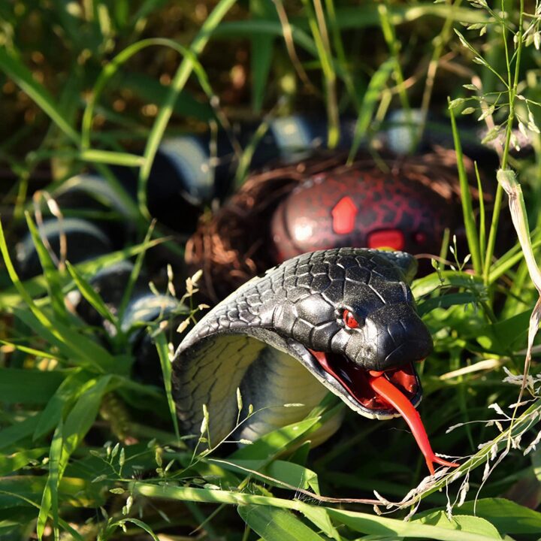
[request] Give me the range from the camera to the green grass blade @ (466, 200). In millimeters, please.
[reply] Measured from the camera, the green grass blade @ (466, 200) is 412 millimeters away.
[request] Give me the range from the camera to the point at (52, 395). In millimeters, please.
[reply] Measured from the camera, the point at (52, 395) is 414 millimeters away.
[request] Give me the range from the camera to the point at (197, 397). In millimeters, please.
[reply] Measured from the camera, the point at (197, 397) is 404 millimeters away.
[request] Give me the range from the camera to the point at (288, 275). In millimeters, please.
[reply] Measured from the camera, the point at (288, 275) is 370 millimeters away.
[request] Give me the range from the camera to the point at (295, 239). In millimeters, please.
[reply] Measured from the camera, the point at (295, 239) is 504 millimeters away.
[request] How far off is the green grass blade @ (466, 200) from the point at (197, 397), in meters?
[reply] The green grass blade @ (466, 200) lies at a distance from the point at (197, 397) of about 0.109 meters.
